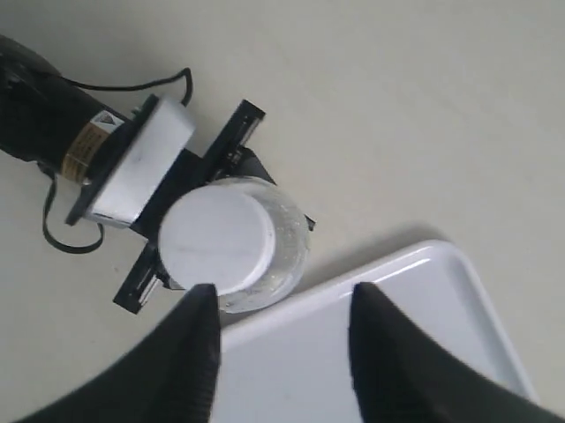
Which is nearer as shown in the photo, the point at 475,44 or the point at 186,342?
the point at 186,342

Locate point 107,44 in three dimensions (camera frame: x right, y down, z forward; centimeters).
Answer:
(-16.0, -13.9, 40.5)

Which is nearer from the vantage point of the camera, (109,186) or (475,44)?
(109,186)

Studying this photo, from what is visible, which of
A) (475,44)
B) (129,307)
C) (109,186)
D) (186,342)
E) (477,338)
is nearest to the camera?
(186,342)

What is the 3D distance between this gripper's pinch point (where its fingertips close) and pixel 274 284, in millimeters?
76

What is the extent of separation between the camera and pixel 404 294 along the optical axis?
36.6 centimetres

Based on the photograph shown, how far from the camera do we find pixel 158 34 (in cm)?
40.5

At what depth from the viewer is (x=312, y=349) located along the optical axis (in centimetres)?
36.4

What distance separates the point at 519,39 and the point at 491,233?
17.8 centimetres

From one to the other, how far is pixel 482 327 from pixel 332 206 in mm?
156

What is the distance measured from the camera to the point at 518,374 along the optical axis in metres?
0.346

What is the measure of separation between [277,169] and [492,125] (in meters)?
0.192

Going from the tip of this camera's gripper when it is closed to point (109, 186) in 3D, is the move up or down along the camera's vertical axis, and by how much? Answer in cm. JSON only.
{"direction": "up", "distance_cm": 3.8}

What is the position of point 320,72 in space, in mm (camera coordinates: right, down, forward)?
(36, -111, 398)

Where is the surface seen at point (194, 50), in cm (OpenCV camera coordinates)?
(-7.9, -13.2, 40.2)

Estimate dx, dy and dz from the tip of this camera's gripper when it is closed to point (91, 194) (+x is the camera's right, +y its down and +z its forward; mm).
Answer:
(-95, -34, 96)

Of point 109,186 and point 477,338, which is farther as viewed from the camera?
point 477,338

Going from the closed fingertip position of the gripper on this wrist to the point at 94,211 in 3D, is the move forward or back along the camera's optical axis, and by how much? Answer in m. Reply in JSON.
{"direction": "forward", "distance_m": 0.093}

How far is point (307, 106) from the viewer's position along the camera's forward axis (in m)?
0.393

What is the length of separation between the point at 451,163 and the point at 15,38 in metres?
0.415

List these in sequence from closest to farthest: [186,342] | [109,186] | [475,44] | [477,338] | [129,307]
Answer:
1. [186,342]
2. [109,186]
3. [129,307]
4. [477,338]
5. [475,44]

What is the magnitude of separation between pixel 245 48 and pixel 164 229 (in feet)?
0.954

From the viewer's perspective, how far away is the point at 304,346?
0.364 meters

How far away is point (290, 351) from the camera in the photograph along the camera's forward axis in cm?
36.5

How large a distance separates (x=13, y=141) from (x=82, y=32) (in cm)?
17.6

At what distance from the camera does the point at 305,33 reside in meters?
0.402

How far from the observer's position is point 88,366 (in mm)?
371
